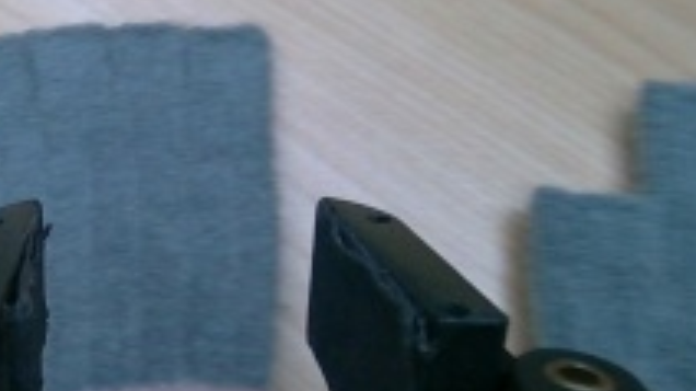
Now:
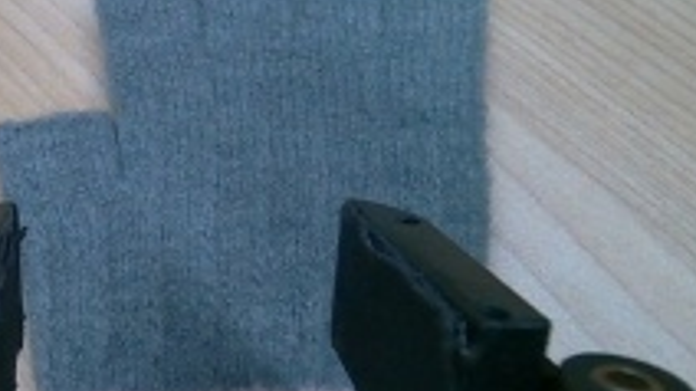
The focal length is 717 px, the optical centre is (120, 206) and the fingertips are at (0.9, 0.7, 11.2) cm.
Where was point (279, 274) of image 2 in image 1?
[103, 292]
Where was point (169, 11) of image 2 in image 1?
[6, 80]
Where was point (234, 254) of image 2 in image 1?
[66, 280]
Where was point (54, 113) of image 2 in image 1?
out of view
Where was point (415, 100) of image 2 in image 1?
[214, 137]
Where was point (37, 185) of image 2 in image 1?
out of view
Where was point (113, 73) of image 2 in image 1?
out of view
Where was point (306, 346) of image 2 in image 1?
[128, 352]
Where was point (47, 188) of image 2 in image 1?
out of view
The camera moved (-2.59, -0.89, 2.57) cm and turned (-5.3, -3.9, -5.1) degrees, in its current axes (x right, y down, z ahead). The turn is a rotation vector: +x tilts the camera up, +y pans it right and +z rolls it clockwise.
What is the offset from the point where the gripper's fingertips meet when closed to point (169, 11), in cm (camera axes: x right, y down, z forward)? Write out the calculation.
Match in image 1: (6, 80)
Lens distortion: small
Corrected for the turn = (6, 80) rotated by (5.3, 3.9, 5.1) degrees = (68, 4)
Disparity in x = 68 - 169 = -101 px
Pixels from centre = 68 - 120 = -52 px
Depth = (focal length · move right - pixels from centre · move ahead) / disparity = (717 · (-2.59) - (-52) · 2.57) / (-101) = (-1857.03 - (-133.64)) / (-101) = -1723.39 / (-101) = 17.1 cm
Right of the camera = (x - centre x) · depth / focal length = (169 - 120) · 17.1 / 717 = 1.2 cm
Down from the camera = (y - centre y) · depth / focal length = (11 - 206) · 17.1 / 717 = -4.7 cm
Offset = (right, down, depth) - fingertips = (1.2, -4.7, 17.1) - (0.9, 0.7, 11.2) = (0.3, -5.4, 5.9) cm
Between the fingers? no
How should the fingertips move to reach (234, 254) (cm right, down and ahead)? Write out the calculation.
Match in image 1: (66, 280)
Lens distortion: small
Corrected for the turn = (66, 280) rotated by (5.3, 3.9, 5.1) degrees = (112, 210)
Disparity in x = 112 - 234 = -122 px
Pixels from centre = 112 - 120 = -8 px
Depth = (focal length · move right - pixels from centre · move ahead) / disparity = (717 · (-2.59) - (-8) · 2.57) / (-122) = (-1857.03 - (-20.56)) / (-122) = -1836.47 / (-122) = 15.1 cm
Right of the camera = (x - centre x) · depth / focal length = (234 - 120) · 15.1 / 717 = 2.4 cm
Down from the camera = (y - centre y) · depth / focal length = (254 - 206) · 15.1 / 717 = 1.0 cm
Offset = (right, down, depth) - fingertips = (2.4, 1.0, 15.1) - (0.9, 0.7, 11.2) = (1.5, 0.3, 3.9) cm
Between the fingers? no
